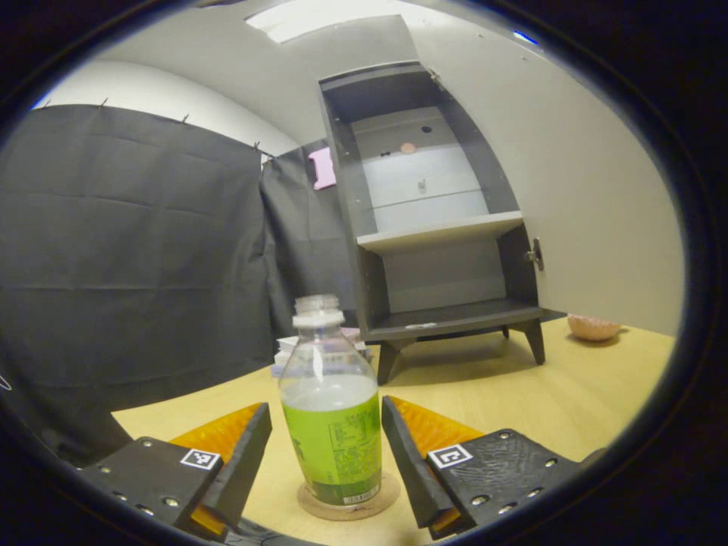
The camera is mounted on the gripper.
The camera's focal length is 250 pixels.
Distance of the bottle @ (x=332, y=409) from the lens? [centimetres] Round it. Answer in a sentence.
From the lens, the bottle @ (x=332, y=409) is about 11 centimetres away.
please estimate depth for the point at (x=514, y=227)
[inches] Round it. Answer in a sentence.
Along the camera's viewing axis, the point at (x=514, y=227) is 20 inches out.
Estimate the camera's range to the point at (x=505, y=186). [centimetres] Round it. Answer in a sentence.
The distance from the camera to the point at (x=505, y=186) is 48 centimetres.
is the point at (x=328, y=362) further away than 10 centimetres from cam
Yes
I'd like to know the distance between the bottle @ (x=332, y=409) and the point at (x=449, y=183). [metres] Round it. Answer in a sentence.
The distance of the bottle @ (x=332, y=409) from the point at (x=449, y=183) is about 0.82 metres.
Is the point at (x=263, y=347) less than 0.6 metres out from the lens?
No
